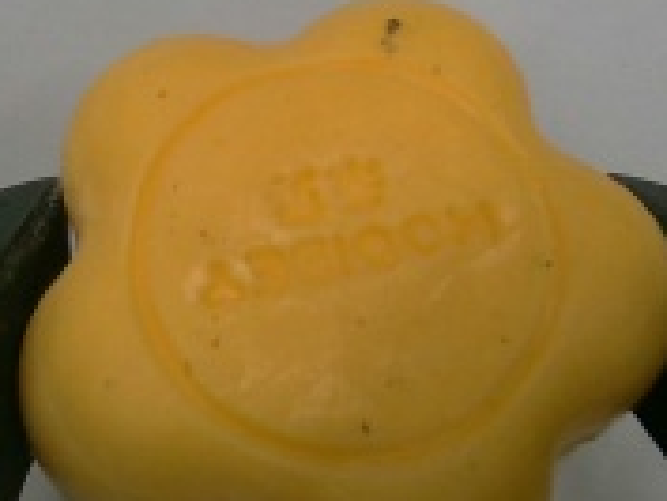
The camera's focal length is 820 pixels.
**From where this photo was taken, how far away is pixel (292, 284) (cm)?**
6.9 cm.

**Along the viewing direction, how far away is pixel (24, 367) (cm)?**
7.2 cm.

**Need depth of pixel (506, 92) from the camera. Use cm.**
8.3 cm.

